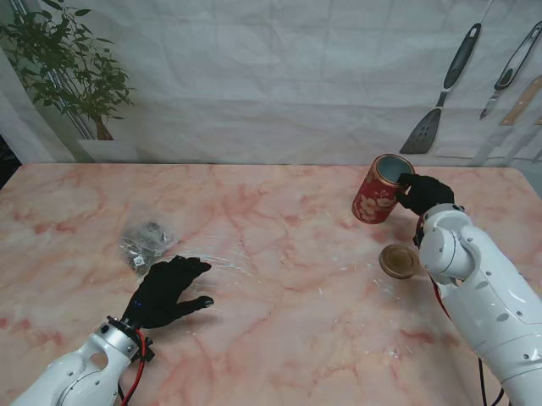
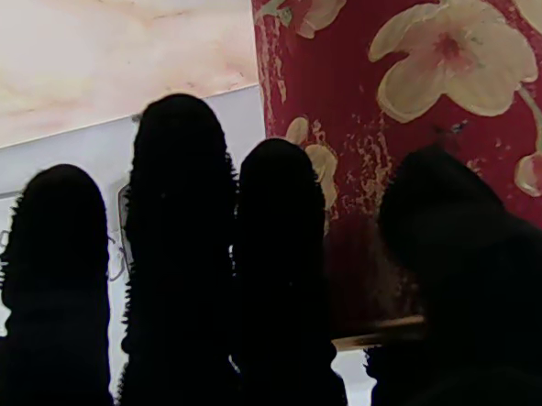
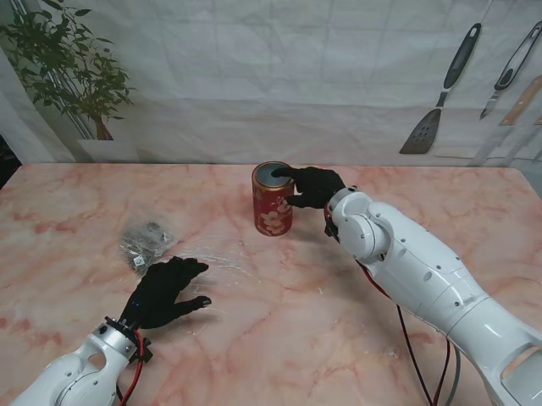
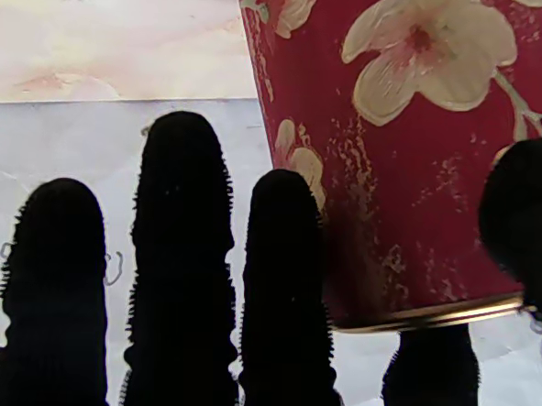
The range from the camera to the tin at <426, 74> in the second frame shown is 4.6 inches.
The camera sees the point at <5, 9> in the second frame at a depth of 8.9 inches.
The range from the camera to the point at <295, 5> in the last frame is 5.2 inches.
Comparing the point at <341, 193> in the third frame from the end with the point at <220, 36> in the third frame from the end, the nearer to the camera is the point at <341, 193> in the third frame from the end.
